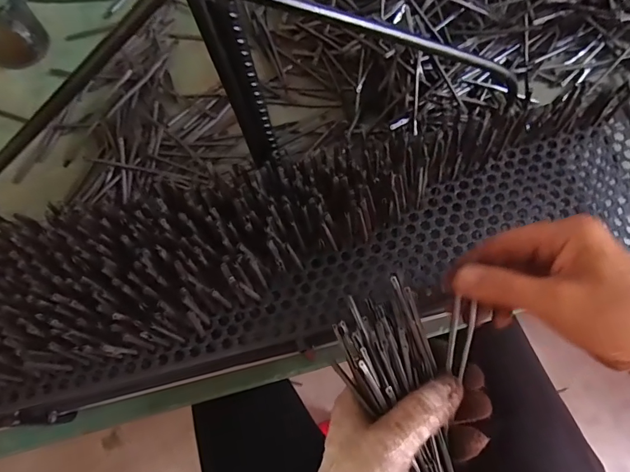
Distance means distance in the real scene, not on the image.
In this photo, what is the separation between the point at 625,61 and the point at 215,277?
1.549 ft

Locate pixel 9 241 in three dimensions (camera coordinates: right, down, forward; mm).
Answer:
(-210, 6, 313)

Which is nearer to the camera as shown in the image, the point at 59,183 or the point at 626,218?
the point at 626,218

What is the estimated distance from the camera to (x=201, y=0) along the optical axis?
0.745ft

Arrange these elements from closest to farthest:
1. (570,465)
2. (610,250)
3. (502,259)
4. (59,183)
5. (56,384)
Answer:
(610,250)
(502,259)
(56,384)
(570,465)
(59,183)

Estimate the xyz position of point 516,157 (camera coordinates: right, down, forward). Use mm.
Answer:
(165, -63, 345)

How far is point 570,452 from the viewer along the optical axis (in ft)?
1.22

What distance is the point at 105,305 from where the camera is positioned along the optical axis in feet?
0.94

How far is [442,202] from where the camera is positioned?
0.33 metres

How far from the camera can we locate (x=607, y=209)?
0.31 metres

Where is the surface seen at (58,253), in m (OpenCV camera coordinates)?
(-0.171, 0.014, 0.302)

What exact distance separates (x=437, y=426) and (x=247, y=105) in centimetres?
23.1

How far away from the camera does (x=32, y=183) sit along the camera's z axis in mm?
471

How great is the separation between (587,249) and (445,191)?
0.13 meters

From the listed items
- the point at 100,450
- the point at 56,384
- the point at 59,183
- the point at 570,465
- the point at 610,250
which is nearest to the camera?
the point at 610,250

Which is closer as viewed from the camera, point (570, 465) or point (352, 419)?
point (352, 419)

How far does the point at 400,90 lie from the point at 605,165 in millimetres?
196

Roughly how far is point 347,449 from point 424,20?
406 millimetres

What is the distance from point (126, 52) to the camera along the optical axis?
50.1cm

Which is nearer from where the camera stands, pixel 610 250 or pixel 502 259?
pixel 610 250

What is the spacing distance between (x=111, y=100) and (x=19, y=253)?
0.23m

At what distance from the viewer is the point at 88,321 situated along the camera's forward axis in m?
0.28

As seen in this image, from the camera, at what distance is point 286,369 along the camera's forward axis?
374 millimetres
